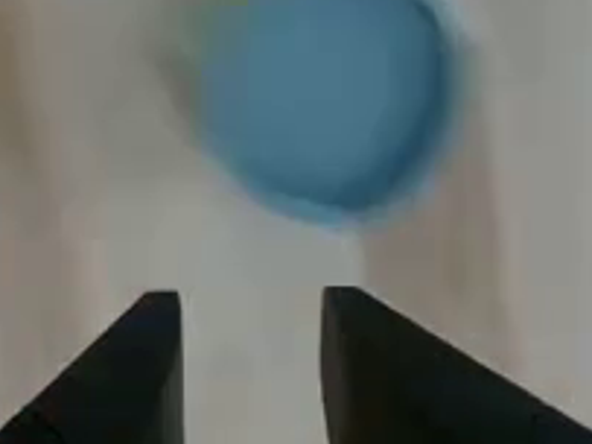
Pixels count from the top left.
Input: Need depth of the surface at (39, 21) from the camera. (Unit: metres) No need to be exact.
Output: About 0.25 metres.
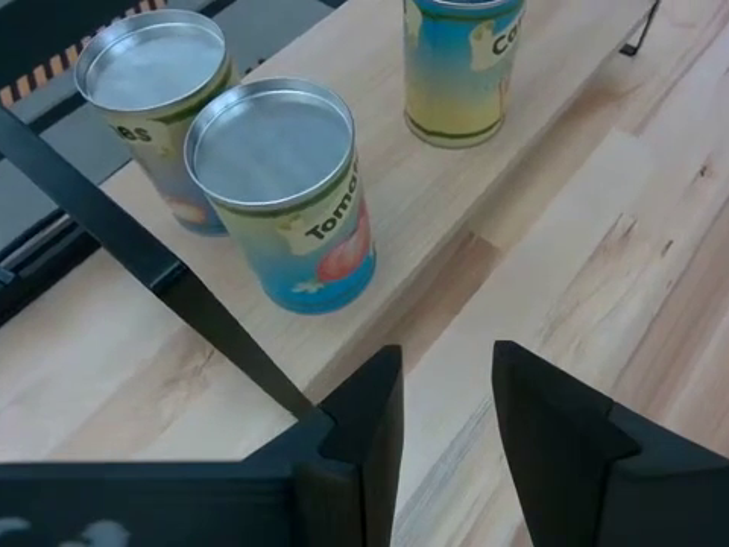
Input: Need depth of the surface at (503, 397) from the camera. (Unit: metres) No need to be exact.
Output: About 0.09 metres.
